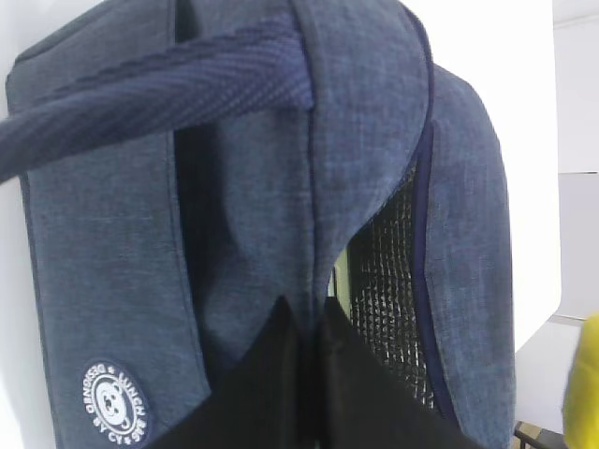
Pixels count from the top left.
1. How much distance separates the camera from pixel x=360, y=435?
About 6.3 centimeters from the camera.
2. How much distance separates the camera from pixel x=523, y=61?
About 67.9 centimeters from the camera.
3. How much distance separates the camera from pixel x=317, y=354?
About 9.5 centimeters from the camera.
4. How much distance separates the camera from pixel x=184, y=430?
About 6.4 centimeters from the camera.
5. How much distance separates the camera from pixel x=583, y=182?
About 93.7 centimeters from the camera.
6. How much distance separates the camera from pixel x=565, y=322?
About 97.5 centimeters from the camera.
